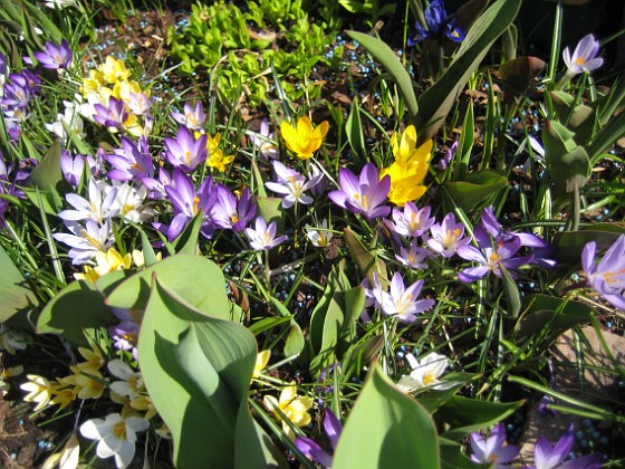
In the comparison between the clump of crocus located at (x=407, y=168) and the broad green leaf located at (x=179, y=284), the closer to the camera is the broad green leaf.
The longest visible dimension of the yellow crocus flower located at (x=105, y=265) is 5 cm.
The white crocus flower located at (x=94, y=204) measures 5 cm across.
The physical length of the purple crocus flower located at (x=188, y=201) comes to roughly 6 cm.
